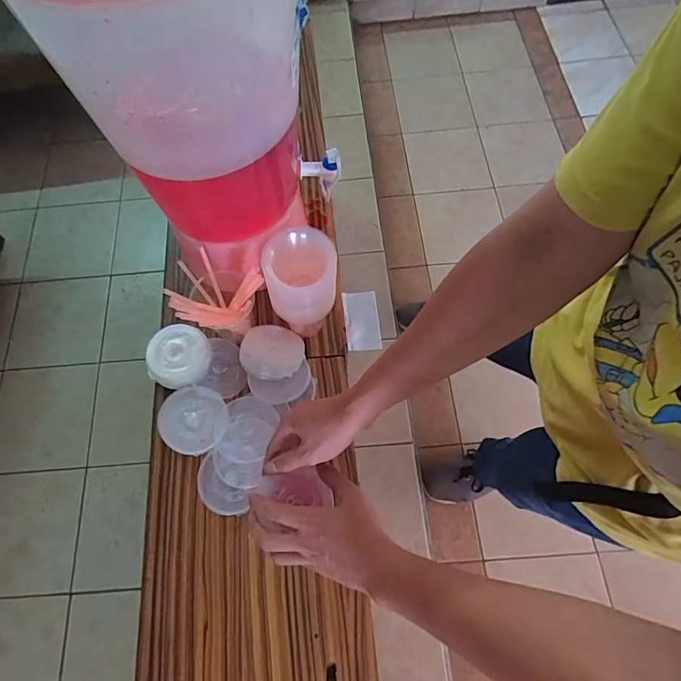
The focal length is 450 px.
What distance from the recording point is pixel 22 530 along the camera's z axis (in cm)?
116.6

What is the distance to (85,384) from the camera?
4.153 ft

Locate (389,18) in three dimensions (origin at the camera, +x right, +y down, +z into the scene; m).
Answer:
(0.214, -1.431, 1.921)

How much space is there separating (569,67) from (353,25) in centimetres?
92.1

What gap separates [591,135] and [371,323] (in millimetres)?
1030

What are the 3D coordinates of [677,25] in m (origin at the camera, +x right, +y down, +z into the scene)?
(0.191, -0.180, 0.257)

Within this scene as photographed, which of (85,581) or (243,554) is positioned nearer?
(243,554)

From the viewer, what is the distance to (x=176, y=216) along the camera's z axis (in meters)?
0.615

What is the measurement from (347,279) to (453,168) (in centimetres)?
64.7

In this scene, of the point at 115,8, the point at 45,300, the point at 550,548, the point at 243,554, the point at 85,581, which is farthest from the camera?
the point at 45,300

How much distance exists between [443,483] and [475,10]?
1.992 m

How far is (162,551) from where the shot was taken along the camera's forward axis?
615 millimetres

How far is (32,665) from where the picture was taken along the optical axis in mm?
1054

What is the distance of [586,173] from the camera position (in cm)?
32.0

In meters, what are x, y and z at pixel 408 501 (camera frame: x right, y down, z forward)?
(0.168, 0.405, 1.179)

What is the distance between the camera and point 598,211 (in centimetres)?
32.6

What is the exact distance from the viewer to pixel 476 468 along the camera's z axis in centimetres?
123.3

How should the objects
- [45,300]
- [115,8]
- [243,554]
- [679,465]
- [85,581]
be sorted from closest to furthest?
[115,8], [679,465], [243,554], [85,581], [45,300]

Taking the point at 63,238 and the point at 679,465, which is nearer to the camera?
the point at 679,465

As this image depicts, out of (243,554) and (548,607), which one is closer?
(548,607)

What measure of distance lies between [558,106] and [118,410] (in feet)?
6.408

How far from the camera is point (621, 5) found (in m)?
1.985

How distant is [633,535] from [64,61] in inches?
27.53
